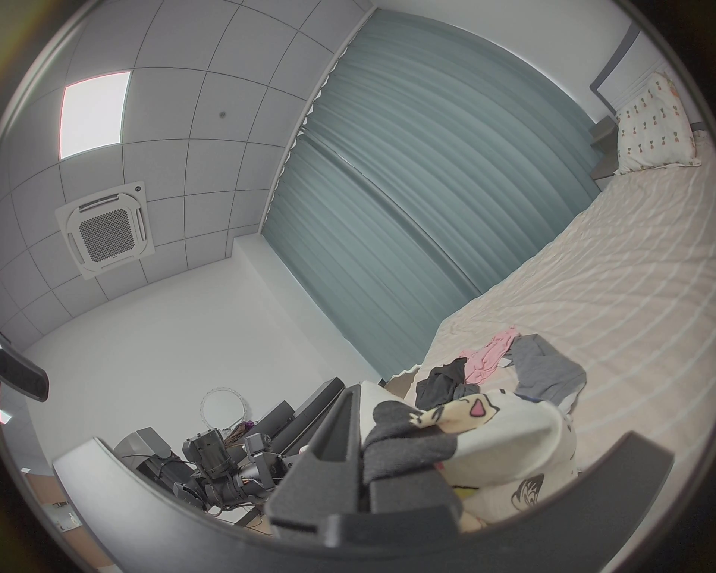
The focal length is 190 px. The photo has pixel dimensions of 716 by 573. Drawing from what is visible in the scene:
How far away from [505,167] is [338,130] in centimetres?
152.4

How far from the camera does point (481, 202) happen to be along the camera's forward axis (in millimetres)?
1216

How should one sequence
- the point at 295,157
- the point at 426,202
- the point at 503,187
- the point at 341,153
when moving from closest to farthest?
the point at 503,187
the point at 426,202
the point at 341,153
the point at 295,157

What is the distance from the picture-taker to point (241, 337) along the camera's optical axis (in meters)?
2.146

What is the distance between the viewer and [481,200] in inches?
47.63

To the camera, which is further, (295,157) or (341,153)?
(295,157)

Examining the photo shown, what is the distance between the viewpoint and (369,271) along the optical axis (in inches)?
78.21

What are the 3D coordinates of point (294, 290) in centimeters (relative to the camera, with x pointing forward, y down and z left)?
(254.2, 4.3, 84.8)

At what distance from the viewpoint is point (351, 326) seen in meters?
2.402

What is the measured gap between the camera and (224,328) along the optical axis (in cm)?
207.7

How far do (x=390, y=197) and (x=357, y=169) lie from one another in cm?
43.3

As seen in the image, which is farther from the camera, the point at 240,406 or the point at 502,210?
the point at 240,406

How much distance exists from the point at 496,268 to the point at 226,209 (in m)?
2.921

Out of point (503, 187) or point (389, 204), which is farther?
point (389, 204)

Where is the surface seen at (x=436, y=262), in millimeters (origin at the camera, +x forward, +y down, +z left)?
(1570, -211, -681)

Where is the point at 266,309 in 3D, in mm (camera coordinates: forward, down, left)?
(2541, 316, 1274)

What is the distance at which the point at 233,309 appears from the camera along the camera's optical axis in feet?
7.499

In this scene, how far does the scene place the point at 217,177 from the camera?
1.597 metres

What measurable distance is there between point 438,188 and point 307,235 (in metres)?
1.575

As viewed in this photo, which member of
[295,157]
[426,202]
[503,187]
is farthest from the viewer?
[295,157]

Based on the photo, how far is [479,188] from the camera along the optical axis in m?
1.188

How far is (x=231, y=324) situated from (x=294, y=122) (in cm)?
253.4

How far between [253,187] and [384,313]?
221.1 centimetres
